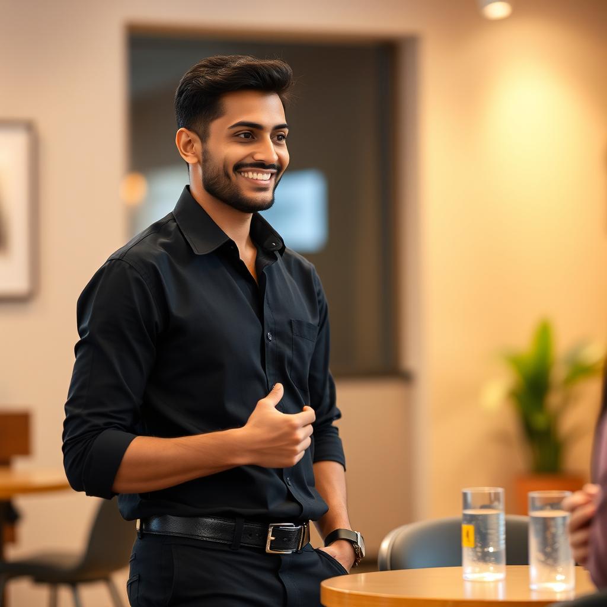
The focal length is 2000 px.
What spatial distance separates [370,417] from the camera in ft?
36.3

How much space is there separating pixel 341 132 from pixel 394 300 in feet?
3.25

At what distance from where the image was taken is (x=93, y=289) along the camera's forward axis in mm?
3541

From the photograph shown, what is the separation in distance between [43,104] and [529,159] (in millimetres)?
2836

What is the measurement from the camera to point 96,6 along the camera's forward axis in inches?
393

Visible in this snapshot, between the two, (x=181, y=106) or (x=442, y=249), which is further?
(x=442, y=249)

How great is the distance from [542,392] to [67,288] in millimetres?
2570

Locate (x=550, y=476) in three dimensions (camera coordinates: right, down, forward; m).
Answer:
(1.29, 0.91, 10.43)

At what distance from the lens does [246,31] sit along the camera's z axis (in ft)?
34.5

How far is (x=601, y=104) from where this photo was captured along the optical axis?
445 inches

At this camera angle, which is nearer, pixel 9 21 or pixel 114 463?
pixel 114 463

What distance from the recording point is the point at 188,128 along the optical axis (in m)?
3.93

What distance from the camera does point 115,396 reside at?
11.2 ft

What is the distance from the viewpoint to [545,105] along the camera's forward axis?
36.5 feet

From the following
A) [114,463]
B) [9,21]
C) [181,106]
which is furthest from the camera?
[9,21]

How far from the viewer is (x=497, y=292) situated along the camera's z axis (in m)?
11.0

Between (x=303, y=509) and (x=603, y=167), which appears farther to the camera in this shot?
(x=603, y=167)

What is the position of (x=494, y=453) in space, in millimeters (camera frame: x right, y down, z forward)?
(1047, 819, 10937)

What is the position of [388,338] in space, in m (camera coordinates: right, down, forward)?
(0.48, 0.20, 11.35)

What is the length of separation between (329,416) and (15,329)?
18.1 feet

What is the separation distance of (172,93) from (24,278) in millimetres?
1616

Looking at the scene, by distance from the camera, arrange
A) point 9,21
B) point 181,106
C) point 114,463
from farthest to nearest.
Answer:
point 9,21
point 181,106
point 114,463

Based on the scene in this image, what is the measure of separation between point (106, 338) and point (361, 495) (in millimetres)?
7649
